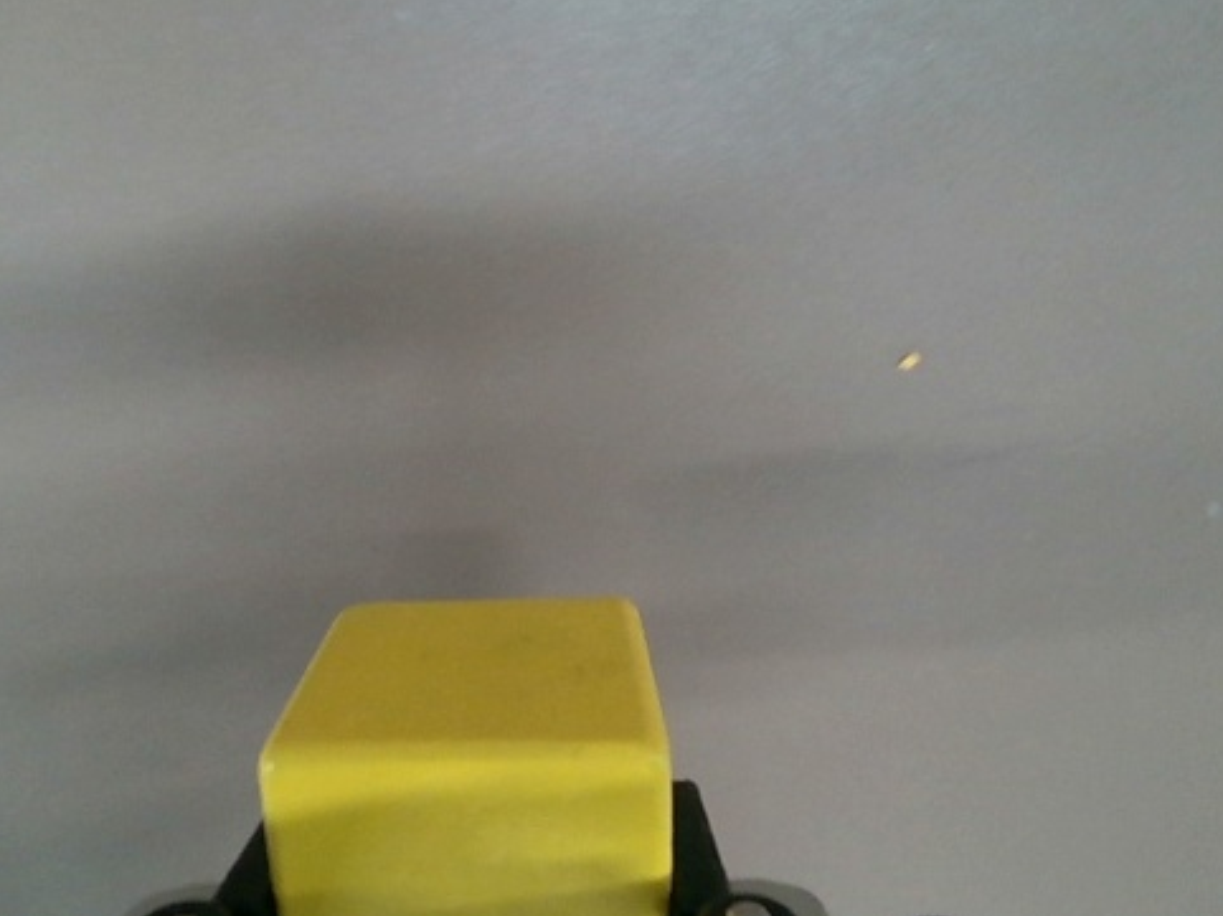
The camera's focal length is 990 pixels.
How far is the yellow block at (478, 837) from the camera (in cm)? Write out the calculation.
True size: about 5.0 cm
Edge pixels: (270, 837), (668, 837)
Size in the image = 668 - 270 = 398 px
Depth = focal length * true size / size in the image = 990 * 5.0 / 398 = 12.4 cm
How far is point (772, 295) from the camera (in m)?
0.212
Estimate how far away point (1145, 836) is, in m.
0.253
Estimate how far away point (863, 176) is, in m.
0.203
